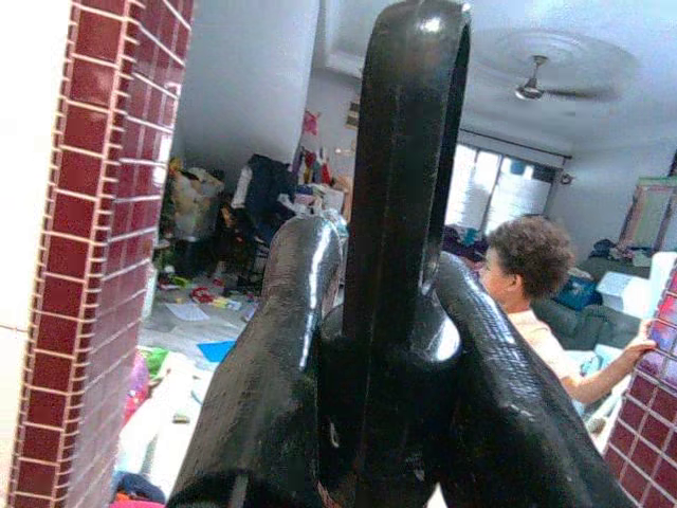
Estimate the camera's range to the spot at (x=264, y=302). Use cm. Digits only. 7.8
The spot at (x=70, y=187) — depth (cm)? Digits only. 46.3
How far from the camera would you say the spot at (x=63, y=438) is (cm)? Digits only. 51.6
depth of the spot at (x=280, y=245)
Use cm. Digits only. 9.3
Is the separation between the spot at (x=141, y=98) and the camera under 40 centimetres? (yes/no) No
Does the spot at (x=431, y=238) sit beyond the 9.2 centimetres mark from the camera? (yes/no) No
